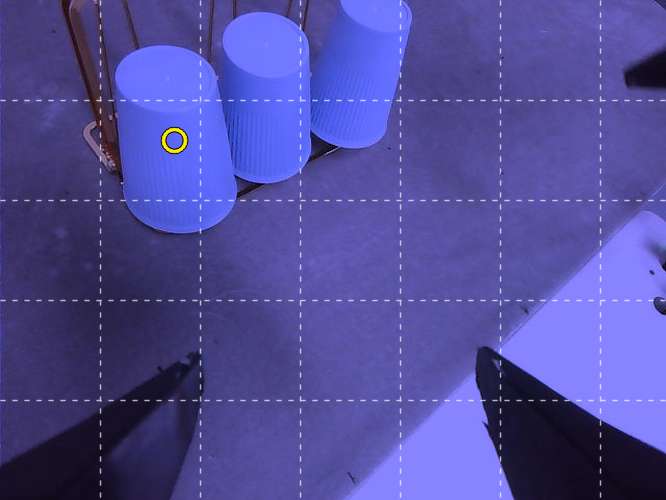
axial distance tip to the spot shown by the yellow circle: 18 cm
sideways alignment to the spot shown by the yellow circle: Left: 10 cm
